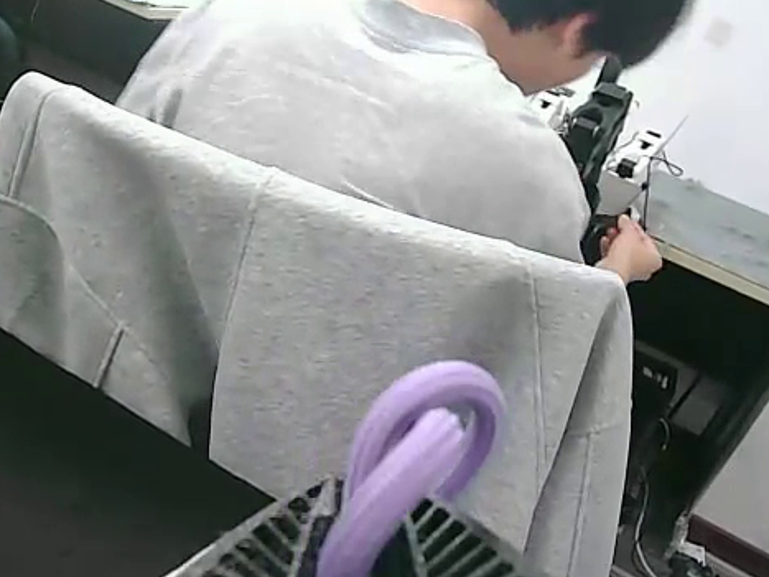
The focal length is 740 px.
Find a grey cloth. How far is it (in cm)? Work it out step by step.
Position in the image: (195, 279)
Edges: (258, 485), (356, 199)
Apparent span = √((356 − 258)² + (485 − 199)²) = 302 px
Actual span ≈ 24.9 cm
Distance from the camera = focal length × actual span / apparent span = 740 × 24.9 / 302 = 61.0 cm
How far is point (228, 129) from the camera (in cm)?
65.8
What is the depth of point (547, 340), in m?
0.555
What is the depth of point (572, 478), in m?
0.596
